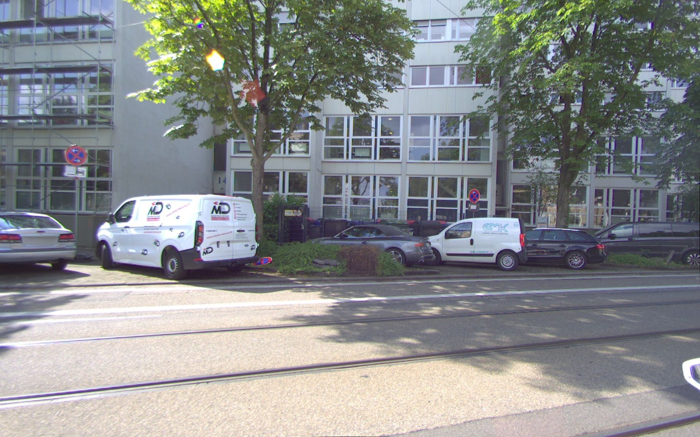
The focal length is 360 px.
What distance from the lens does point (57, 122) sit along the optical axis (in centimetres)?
1673

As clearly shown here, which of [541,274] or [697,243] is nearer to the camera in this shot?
[541,274]

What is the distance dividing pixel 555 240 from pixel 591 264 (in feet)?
5.73

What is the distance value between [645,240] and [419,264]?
11094mm

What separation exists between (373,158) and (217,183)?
34.1ft

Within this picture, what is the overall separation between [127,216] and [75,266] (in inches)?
78.6

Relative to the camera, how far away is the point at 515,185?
94.5 feet

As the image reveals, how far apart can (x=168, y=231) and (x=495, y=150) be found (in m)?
24.1

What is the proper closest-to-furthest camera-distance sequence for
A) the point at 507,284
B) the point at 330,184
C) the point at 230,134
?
the point at 507,284 < the point at 230,134 < the point at 330,184

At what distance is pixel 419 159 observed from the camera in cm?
2272

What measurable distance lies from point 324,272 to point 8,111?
58.8 feet

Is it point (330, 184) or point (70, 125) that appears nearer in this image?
point (70, 125)

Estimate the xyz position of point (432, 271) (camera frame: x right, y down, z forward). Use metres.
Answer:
(2.26, 1.36, 10.21)

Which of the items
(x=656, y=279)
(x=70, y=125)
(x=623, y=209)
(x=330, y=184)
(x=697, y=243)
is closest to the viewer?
(x=656, y=279)

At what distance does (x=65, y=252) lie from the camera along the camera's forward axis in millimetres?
8785

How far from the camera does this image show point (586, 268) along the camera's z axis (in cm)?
1194

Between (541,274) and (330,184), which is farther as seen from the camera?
(330,184)

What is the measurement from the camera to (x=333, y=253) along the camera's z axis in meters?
10.3

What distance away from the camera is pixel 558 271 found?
37.8ft

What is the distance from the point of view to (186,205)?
804cm

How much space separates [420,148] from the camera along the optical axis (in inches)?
1065

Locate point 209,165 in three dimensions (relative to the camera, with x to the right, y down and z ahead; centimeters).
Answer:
(-942, -351, 2363)

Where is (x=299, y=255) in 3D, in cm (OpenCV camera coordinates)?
(-147, 90, 995)
